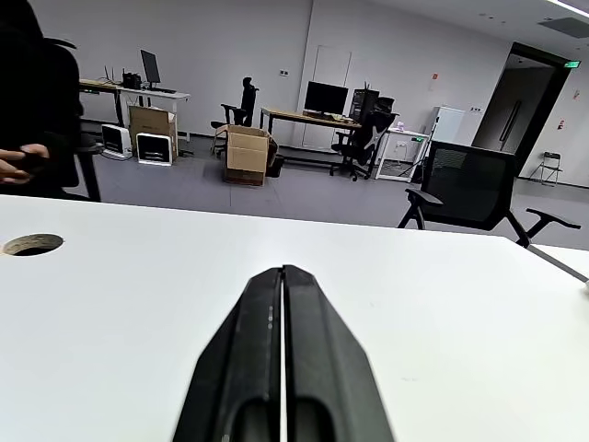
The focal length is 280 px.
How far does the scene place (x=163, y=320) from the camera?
0.273 metres

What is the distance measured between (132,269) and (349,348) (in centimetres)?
33.1

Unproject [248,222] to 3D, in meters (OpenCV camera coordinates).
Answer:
(-0.078, -0.029, 0.497)

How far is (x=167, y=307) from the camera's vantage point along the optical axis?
11.35 inches

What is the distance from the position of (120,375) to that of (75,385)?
2.9 centimetres

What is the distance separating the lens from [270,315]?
0.070 metres

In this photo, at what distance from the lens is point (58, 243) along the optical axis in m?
0.361

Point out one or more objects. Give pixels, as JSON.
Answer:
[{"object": "black office chair", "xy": [475, 188]}]

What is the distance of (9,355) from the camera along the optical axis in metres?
0.217

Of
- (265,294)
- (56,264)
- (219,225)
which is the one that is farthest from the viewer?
(219,225)

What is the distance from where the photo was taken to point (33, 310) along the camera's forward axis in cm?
26.0

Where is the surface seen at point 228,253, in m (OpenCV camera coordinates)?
(-0.090, 0.021, 0.392)

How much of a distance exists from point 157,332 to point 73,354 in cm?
6.4

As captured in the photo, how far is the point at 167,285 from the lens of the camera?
315 millimetres

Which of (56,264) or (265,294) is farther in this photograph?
(56,264)

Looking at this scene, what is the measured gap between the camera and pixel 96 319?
10.40 inches

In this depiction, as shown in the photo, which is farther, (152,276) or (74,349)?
(152,276)

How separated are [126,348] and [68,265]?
14.7 centimetres
